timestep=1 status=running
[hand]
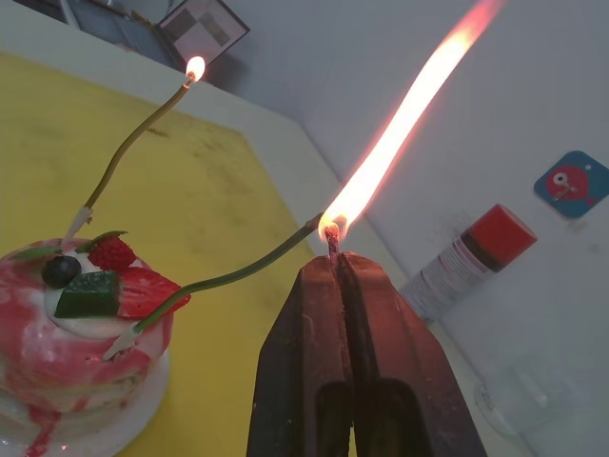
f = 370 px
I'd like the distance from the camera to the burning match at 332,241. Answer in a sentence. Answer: I'd estimate 10.6cm.
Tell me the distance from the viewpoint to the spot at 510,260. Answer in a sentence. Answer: I'd estimate 44.9cm.
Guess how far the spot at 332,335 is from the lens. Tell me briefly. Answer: 6.5cm from the camera.
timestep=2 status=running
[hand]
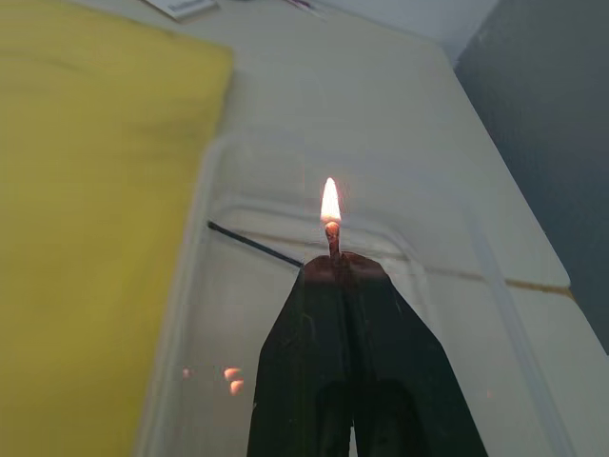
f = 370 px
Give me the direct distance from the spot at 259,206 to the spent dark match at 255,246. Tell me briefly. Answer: Looks like 3.1cm.
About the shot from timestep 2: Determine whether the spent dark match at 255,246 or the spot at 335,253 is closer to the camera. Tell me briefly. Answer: The spot at 335,253, I think.
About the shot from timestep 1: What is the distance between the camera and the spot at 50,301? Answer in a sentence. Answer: Its depth is about 15.7cm.
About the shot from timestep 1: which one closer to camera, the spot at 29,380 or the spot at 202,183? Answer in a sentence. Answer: The spot at 29,380 sits closer.
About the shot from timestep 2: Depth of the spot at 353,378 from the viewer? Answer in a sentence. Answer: It's 6.4cm away.
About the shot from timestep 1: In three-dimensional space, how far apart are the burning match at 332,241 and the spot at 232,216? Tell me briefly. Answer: Estimated: 32.8cm.
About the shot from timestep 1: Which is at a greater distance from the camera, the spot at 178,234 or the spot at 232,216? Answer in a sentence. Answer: The spot at 232,216 is further away.
